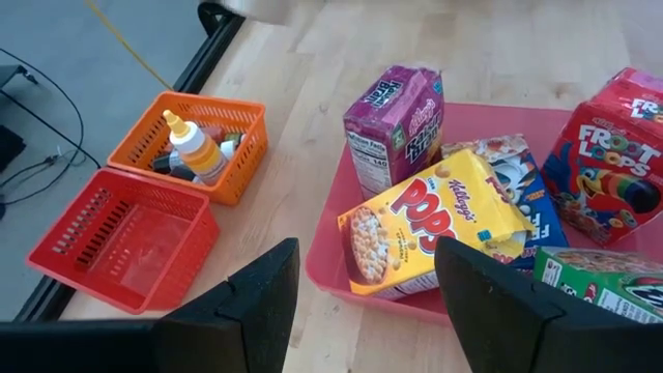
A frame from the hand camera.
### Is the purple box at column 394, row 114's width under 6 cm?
No.

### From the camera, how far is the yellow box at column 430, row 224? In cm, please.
23.4 cm.

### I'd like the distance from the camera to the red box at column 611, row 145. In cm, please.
21.0 cm.

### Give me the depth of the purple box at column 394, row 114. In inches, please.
9.0 in.

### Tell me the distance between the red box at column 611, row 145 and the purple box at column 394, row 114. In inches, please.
5.4 in.

